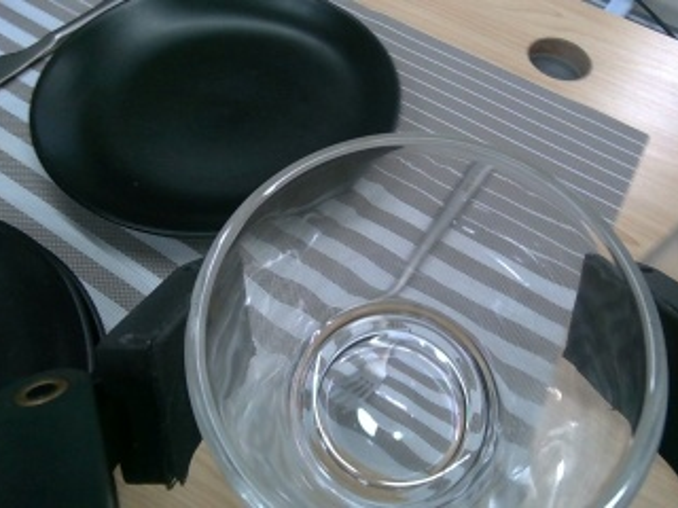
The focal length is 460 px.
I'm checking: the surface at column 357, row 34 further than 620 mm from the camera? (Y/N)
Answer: N
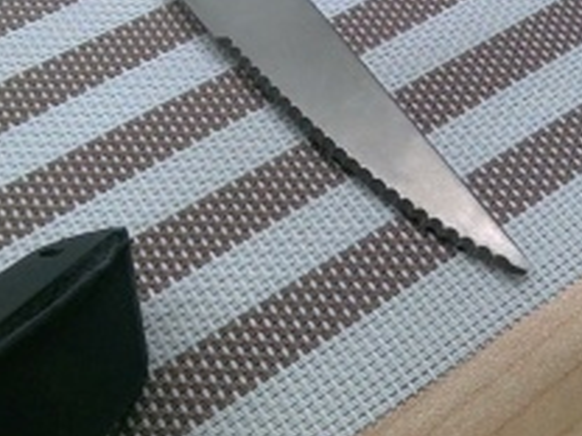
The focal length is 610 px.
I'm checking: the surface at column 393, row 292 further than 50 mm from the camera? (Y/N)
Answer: Y
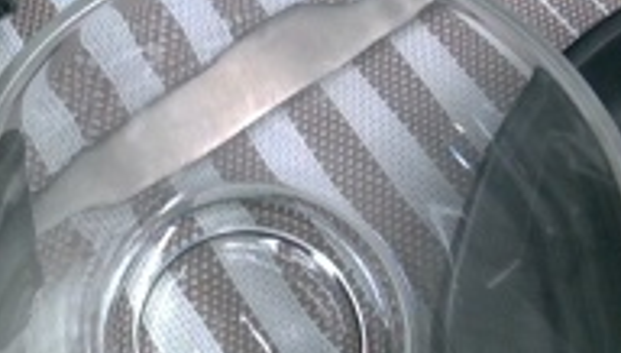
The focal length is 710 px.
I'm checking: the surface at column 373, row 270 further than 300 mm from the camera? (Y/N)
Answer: N
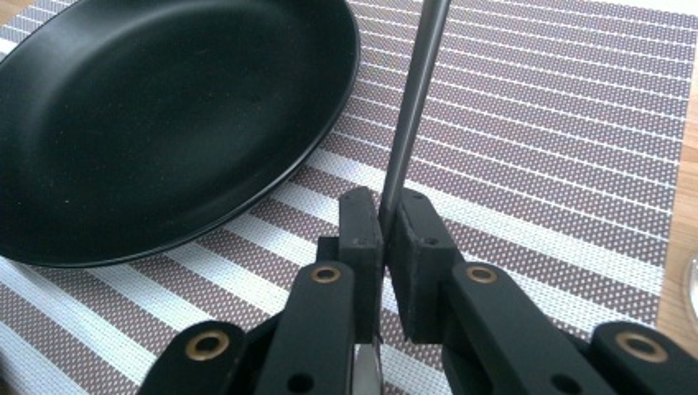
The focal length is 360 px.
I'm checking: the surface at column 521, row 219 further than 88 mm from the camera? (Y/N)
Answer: Y
